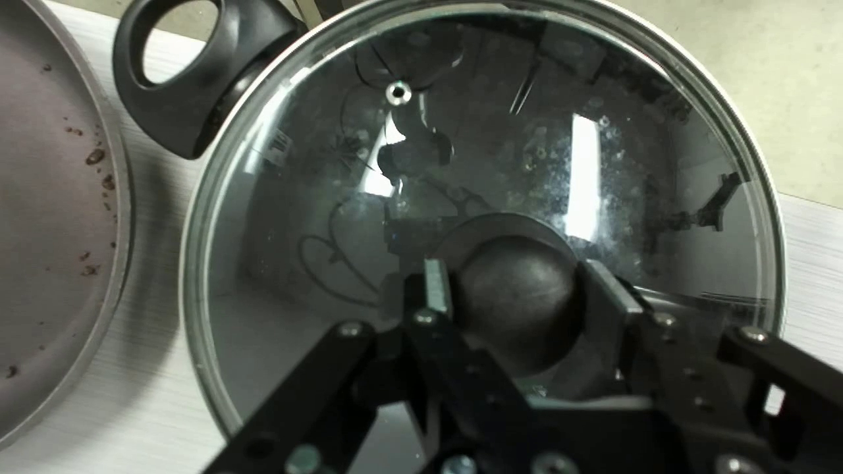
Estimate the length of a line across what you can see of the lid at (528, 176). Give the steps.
Actual span ≈ 25.0 cm
Edge pixels: (185, 237), (750, 137)
Span in pixels = √((750 - 185)² + (237 - 137)²) = 574 px
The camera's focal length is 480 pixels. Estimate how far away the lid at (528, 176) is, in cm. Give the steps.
Distance from the camera = focal length × actual span / span in pixels = 480 × 25.0 / 574 = 20.9 cm
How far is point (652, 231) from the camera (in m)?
0.219
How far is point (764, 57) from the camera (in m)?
1.307
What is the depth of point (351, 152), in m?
0.213
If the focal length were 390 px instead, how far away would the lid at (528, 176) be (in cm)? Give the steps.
Distance from the camera = focal length × actual span / span in pixels = 390 × 25.0 / 574 = 17.0 cm
